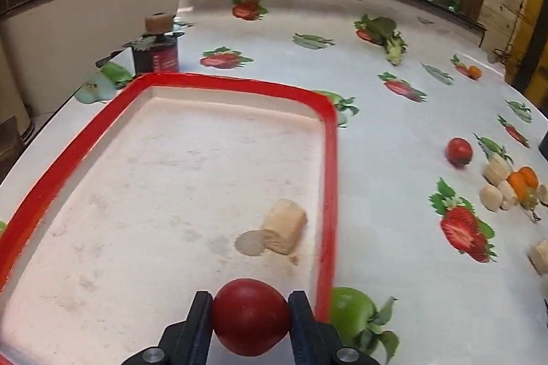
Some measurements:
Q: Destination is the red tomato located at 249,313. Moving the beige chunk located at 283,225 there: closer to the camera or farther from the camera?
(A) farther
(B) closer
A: B
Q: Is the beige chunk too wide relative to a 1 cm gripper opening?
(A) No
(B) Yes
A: B
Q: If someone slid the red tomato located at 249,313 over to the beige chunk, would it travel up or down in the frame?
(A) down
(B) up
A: B
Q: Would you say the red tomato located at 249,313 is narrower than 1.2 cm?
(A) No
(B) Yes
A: A
